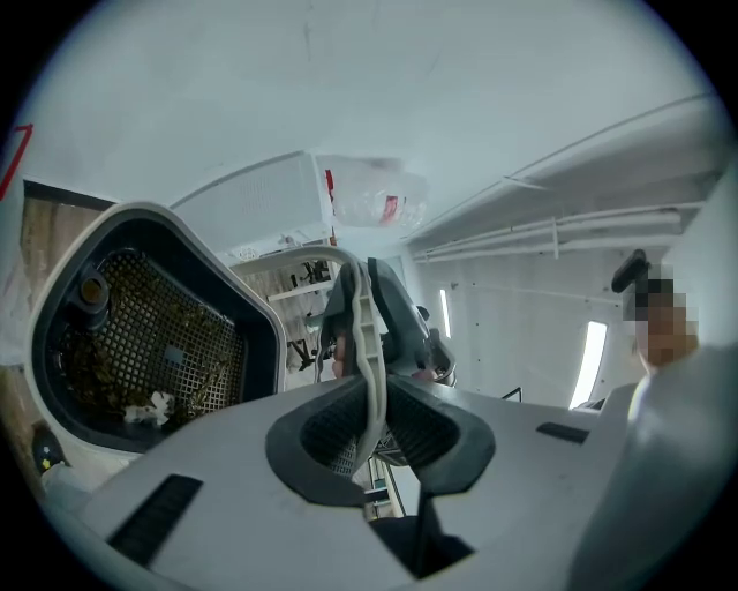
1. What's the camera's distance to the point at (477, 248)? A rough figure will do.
The point at (477, 248) sits about 2.18 m away.
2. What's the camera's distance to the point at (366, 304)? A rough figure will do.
The point at (366, 304) sits about 0.12 m away.
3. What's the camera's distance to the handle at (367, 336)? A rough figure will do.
The handle at (367, 336) sits about 0.11 m away.
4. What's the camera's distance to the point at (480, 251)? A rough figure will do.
The point at (480, 251) sits about 2.12 m away.
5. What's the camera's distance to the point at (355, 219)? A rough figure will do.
The point at (355, 219) sits about 0.73 m away.
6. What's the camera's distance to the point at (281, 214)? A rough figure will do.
The point at (281, 214) sits about 0.54 m away.
